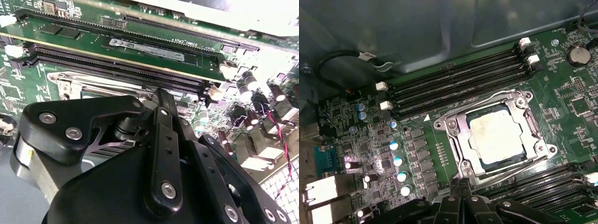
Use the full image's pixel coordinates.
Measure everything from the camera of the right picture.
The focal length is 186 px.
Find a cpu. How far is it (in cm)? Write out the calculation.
Position in the image: (499, 137)
Edges: (488, 113), (506, 158)
Apparent size = sqrt((506 - 488)^2 + (158 - 113)^2) = 48 px
Physical size: about 4.3 cm
Depth = focal length * physical size / apparent size = 186 * 4.3 / 48 = 16.7 cm
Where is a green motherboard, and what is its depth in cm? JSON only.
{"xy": [570, 112], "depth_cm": 18.0}
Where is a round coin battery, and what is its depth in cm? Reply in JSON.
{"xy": [578, 55], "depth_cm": 18.8}
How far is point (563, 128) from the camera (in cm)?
17.6
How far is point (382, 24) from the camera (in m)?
0.131
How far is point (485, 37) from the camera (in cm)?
18.3
